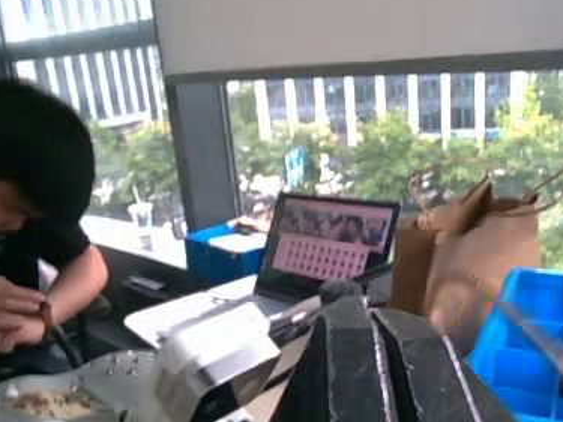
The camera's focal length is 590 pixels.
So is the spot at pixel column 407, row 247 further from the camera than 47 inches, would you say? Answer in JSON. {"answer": false}
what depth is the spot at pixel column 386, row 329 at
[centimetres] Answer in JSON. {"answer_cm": 8.2}
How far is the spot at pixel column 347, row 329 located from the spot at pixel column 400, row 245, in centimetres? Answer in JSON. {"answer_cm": 55.7}
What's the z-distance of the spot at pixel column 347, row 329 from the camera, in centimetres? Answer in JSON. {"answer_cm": 7.8}
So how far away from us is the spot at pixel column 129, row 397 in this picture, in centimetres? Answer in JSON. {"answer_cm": 27.7}
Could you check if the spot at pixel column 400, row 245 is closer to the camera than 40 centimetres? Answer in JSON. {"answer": false}
